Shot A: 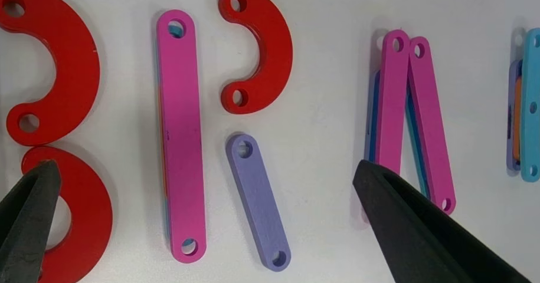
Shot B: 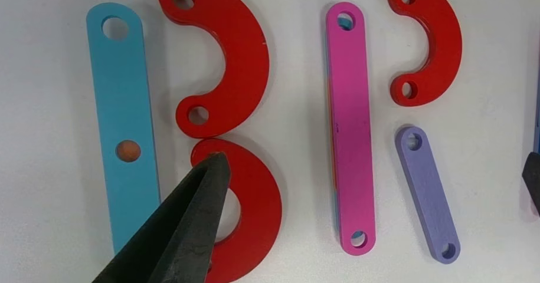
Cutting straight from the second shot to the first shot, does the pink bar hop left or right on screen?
Left.
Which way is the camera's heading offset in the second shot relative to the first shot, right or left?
Left.
